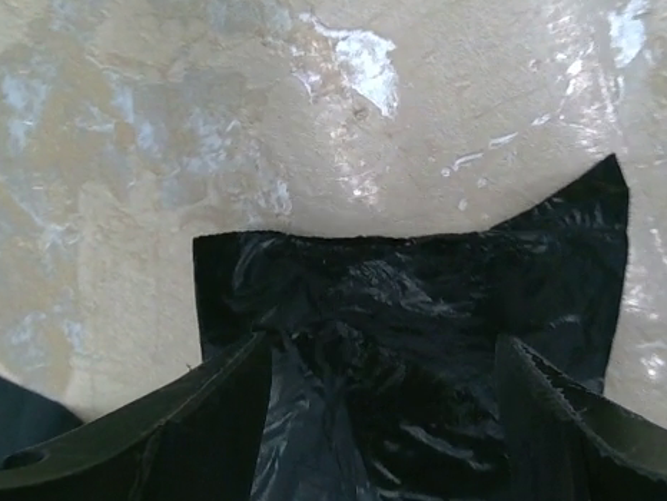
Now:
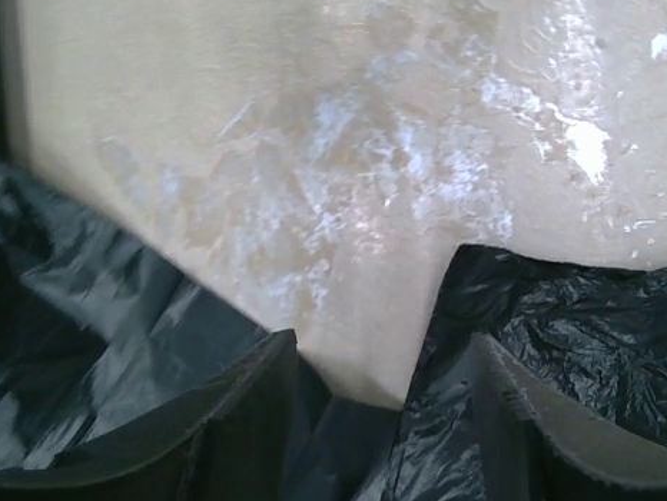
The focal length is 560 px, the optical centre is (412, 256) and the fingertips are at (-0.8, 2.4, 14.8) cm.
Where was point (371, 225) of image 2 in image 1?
[112, 230]
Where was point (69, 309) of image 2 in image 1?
out of view
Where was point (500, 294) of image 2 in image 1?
[288, 294]
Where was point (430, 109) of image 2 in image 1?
[146, 57]
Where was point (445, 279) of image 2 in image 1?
[198, 287]
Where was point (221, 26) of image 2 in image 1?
out of view
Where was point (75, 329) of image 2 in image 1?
out of view
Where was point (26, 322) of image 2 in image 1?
out of view
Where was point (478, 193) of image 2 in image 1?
[236, 162]
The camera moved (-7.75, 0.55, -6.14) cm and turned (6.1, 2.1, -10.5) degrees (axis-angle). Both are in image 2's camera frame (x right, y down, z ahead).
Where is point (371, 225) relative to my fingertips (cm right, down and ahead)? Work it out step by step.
In image 1: (112, 230)
Lens distortion: small
With the camera's turn undone = (112, 230) rotated by (-6.1, -2.1, 10.5) degrees = (91, 232)
Parallax in x = 91 − 371 = -280 px
Pixels from centre = 91 − 412 = -321 px
Depth = (focal length × move right − pixels from centre × move ahead) / parallax = (560 × (-7.75) − (-321) × (-6.14)) / (-280) = (-4340 − 1970.94) / (-280) = -6310.94 / (-280) = 22.5 cm
Right of the camera = (x − centre x) × depth / focal length = (371 − 412) × 22.5 / 560 = -1.6 cm
Down from the camera = (y − centre y) × depth / focal length = (225 − 256) × 22.5 / 560 = -1.2 cm
Offset = (right, down, depth) − fingertips = (-1.6, -1.2, 22.5) − (-0.8, 2.4, 14.8) = (-0.8, -3.6, 7.7) cm
Between the fingers? no
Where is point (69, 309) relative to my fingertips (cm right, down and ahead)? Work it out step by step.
In image 1: out of view, so can't triangulate
Depth ≈ 22.1 cm
Right of the camera ≈ -13.7 cm
Down from the camera ≈ 2.1 cm
Offset = (right, down, depth) − fingertips = (-13.7, 2.1, 22.1) − (-0.8, 2.4, 14.8) = (-12.9, -0.3, 7.3) cm
Between the fingers? no
